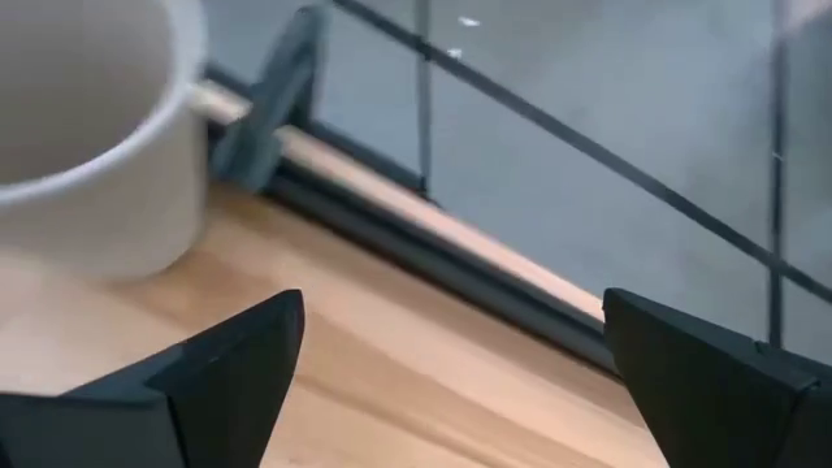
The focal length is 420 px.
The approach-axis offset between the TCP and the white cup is 4 in.
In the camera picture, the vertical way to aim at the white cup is up.
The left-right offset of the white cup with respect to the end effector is 6 in left.
